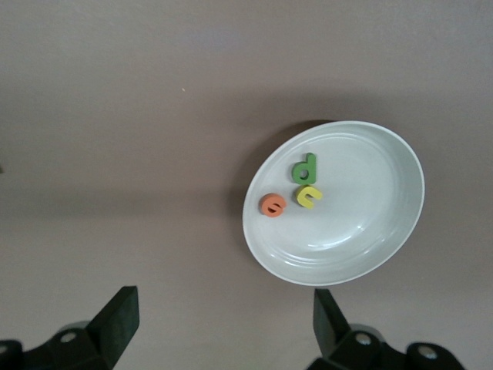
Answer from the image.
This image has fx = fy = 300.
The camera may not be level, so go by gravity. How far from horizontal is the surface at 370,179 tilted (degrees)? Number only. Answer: 3
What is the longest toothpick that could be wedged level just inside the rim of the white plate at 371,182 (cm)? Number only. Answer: 19.1
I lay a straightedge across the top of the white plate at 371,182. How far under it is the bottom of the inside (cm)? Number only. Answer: 2.2
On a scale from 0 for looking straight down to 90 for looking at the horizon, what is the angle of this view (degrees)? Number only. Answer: 25
